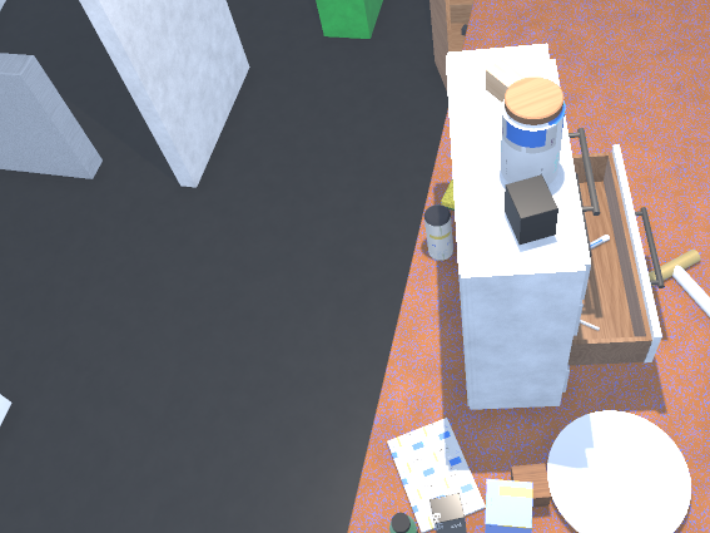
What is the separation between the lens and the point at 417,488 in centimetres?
133.8

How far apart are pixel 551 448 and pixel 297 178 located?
1728 millimetres

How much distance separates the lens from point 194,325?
2548mm

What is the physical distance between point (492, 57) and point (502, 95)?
0.358 feet

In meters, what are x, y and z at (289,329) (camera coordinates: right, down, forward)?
(-0.212, 0.204, 2.485)

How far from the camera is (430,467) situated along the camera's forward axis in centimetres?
135.4

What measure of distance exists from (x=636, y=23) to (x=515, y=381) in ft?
3.593

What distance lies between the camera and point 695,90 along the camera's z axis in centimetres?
173.7

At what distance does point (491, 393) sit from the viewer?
1.342 m

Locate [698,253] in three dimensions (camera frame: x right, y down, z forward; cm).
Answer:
(68.3, -2.5, 148.0)

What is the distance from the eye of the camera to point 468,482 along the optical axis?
4.361 ft

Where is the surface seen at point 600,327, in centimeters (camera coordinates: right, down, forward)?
(43.1, 10.8, 131.5)

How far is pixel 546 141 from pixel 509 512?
54.6cm

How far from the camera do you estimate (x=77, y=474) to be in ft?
7.637

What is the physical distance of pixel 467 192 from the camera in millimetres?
1092

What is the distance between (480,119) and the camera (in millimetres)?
1163
